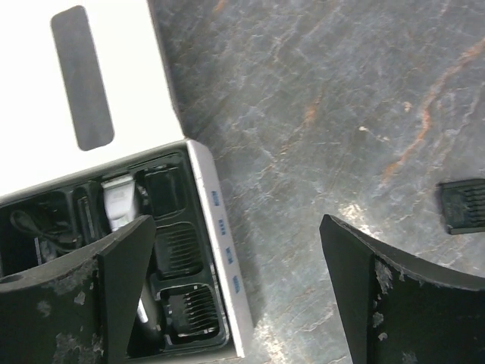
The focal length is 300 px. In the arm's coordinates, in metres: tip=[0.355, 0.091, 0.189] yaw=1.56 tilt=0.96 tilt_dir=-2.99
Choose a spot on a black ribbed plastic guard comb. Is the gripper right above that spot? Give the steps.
Black ribbed plastic guard comb: pixel (462, 196)
Spot straight below the gripper: (277, 214)
Offset right in the picture ≈ 0.175 m
Offset up in the picture ≈ 0.016 m
Picture right, in the arm's axes = (cos(yaw), sin(yaw)) = (cos(1.56), sin(1.56)) = (0.011, 1.000)
Picture up, in the arm's axes = (-sin(yaw), cos(yaw)) = (-1.000, 0.011)
Move = offset right * picture right + offset up * picture up = 0.175 * (0.011, 1.000) + 0.016 * (-1.000, 0.011) = (-0.014, 0.175) m
Target = tip + move = (0.355, 0.091) + (-0.014, 0.175) = (0.341, 0.266) m
Length of the move = sqrt((-0.014)^2 + 0.175^2) = 0.176 m
Lined up (within 0.02 m)? 0.176 >= 0.02, so no
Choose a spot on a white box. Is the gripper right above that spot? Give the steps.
White box: pixel (44, 158)
Spot straight below the gripper: (277, 214)
Offset right in the picture ≈ -0.240 m
Offset up in the picture ≈ 0.061 m
Picture right, in the arm's axes = (cos(yaw), sin(yaw)) = (cos(1.56), sin(1.56)) = (0.011, 1.000)
Picture up, in the arm's axes = (-sin(yaw), cos(yaw)) = (-1.000, 0.011)
Move = offset right * picture right + offset up * picture up = -0.240 * (0.011, 1.000) + 0.061 * (-1.000, 0.011) = (-0.064, -0.239) m
Target = tip + move = (0.355, 0.091) + (-0.064, -0.239) = (0.291, -0.148) m
Length of the move = sqrt((-0.064)^2 + (-0.239)^2) = 0.247 m
Lined up (within 0.02 m)? 0.247 >= 0.02, so no
